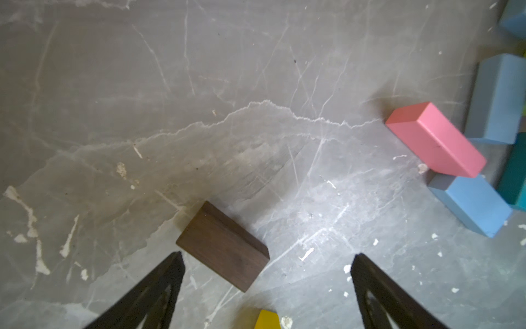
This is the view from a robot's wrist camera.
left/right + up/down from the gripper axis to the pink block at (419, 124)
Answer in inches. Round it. The gripper should go 4 inches right and 2 inches up.
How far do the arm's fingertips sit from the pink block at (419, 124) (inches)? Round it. The pink block at (419, 124) is 5 inches away.
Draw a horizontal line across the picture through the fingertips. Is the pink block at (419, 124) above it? Yes.
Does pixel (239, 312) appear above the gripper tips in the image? No.
